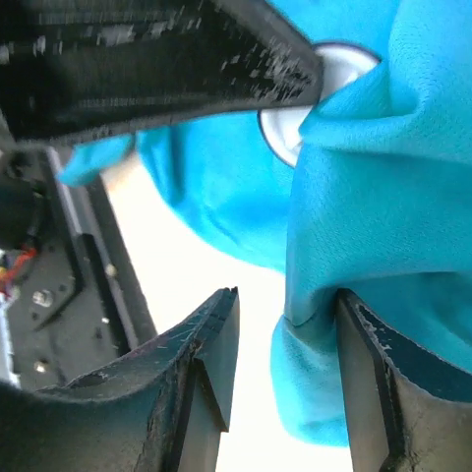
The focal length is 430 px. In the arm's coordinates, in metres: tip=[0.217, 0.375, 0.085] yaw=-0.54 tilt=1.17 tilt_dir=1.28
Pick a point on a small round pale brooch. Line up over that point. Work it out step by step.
Small round pale brooch: pixel (287, 122)
Where the gripper would land: (362, 310)
Gap right in the image ≈ 0.017 m, after correcting for the viewing angle (in raw pixels, the point is left of the landing spot)
Gap up in the image ≈ 0.050 m
Image right, in the arm's axes = (cos(yaw), sin(yaw)) = (cos(-0.54), sin(-0.54)) = (0.858, -0.514)
Image up, in the arm's axes = (-sin(yaw), cos(yaw)) = (0.514, 0.858)
Move = gap right × image right + gap up × image up = 0.017 × (0.858, -0.514) + 0.050 × (0.514, 0.858) = (0.040, 0.034) m
New position = tip + move = (0.217, 0.375) + (0.040, 0.034) = (0.257, 0.409) m
Distance to move = √(0.040² + 0.034²) = 0.052 m
Already lined up (within 0.02 m)? 0.052 ≥ 0.02, so no
